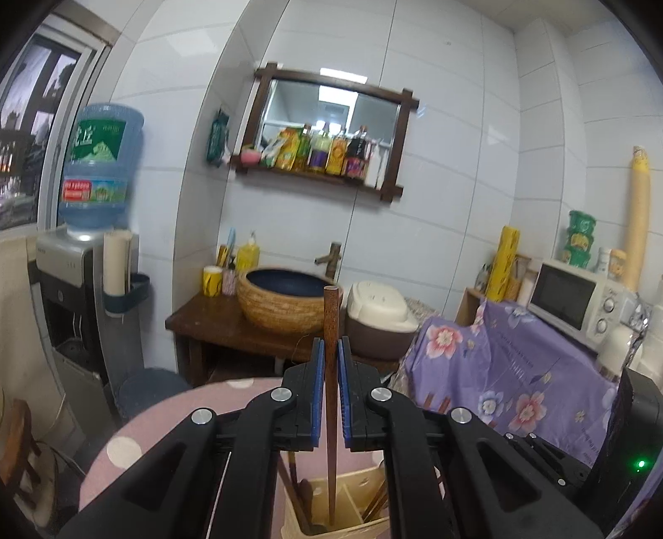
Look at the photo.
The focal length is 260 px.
For my depth test, please say which of the surface at x=484, y=245 and the surface at x=247, y=79 is the farther object. Tell me briefly. The surface at x=484, y=245 is deeper.
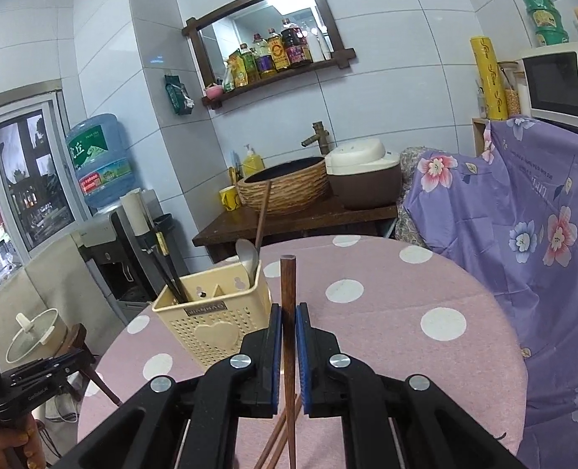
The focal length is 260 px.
For my depth test, please say which of the surface at x=332, y=294 and the surface at x=317, y=109 is the farther object. Tell me briefly. The surface at x=317, y=109 is deeper.
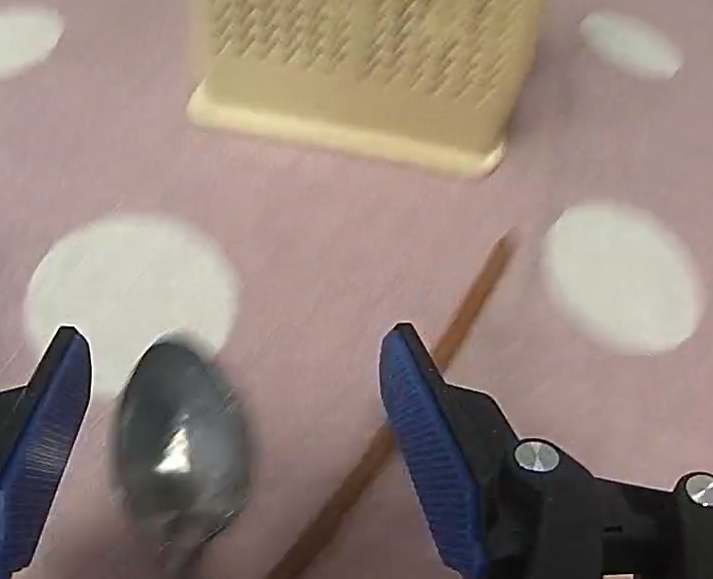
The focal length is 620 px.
For my depth test, please say which of the surface at x=53, y=108 and the surface at x=537, y=366 is the farther object. Tell me briefly. The surface at x=53, y=108 is deeper.
